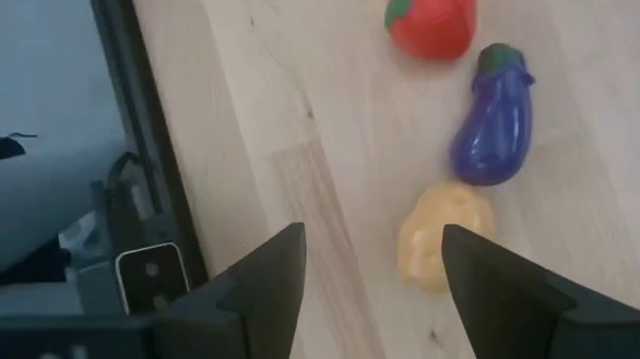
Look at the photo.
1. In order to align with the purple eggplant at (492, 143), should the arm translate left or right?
To grasp the purple eggplant at (492, 143), the jaws have to slide right.
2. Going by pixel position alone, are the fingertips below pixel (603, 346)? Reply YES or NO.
NO.
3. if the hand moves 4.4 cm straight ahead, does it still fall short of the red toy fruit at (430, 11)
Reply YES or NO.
YES
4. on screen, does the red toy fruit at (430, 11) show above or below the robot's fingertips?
The red toy fruit at (430, 11) appears above the robot's fingertips in the photo.
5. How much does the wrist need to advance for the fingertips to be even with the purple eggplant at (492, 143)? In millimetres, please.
Projected onto the approach axis, the distance from the fingertips to the purple eggplant at (492, 143) comes to 61 mm.
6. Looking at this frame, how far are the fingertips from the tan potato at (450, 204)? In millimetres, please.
The gap between the jaw tips and the tan potato at (450, 204) is about 68 mm.
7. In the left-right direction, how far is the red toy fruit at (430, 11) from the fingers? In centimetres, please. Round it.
In the left-right direction, the red toy fruit at (430, 11) is displaced from the claw by 3 cm to the right.
